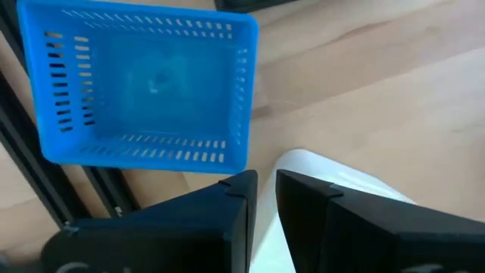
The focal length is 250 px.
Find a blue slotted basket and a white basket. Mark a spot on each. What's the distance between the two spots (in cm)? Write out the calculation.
Blue slotted basket: at (145, 87), depth ≈ 22.3 cm
White basket: at (312, 165), depth ≈ 23.7 cm
Offset in the image plane ≈ 17.2 cm
Depth offset = 23.7 − 22.3 = 1.4 cm
Distance = √(offset in the image plane² + depth offset²) = √(17.2² + 1.4²) = 17.3 cm
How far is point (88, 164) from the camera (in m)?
0.184
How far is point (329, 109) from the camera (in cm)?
23.6
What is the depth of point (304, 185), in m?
0.078
